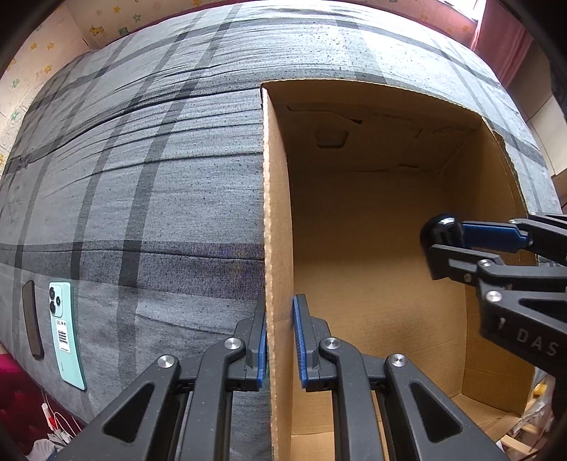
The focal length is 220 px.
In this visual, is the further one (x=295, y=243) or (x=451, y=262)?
(x=295, y=243)

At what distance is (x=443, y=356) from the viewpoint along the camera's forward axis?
16.4cm

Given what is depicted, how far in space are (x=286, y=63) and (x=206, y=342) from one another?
41.2cm

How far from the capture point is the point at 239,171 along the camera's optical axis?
0.741 feet

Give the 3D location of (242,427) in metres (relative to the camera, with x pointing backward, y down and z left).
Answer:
(-0.156, 0.178, 0.037)

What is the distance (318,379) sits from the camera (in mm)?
66

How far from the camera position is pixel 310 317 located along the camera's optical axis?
0.328ft

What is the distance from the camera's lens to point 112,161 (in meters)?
0.240

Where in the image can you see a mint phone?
(65,333)

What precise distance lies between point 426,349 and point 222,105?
394mm

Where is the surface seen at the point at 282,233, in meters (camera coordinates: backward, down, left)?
(-0.115, -0.006, -0.001)

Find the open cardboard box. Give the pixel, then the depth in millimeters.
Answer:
(276,212), 108 millimeters

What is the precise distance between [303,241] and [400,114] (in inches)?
5.77

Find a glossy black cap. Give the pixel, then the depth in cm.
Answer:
(441, 228), 11.5 cm

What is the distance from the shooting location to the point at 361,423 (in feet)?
0.136

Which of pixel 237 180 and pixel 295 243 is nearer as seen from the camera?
pixel 295 243

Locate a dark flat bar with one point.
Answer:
(33, 319)

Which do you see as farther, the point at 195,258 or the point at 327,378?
the point at 195,258

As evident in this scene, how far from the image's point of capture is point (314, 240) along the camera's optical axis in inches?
7.94

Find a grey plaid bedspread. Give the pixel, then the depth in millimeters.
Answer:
(141, 177), 230 millimeters

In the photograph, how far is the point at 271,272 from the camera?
0.091 meters

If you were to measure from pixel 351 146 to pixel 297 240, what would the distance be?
0.104 m
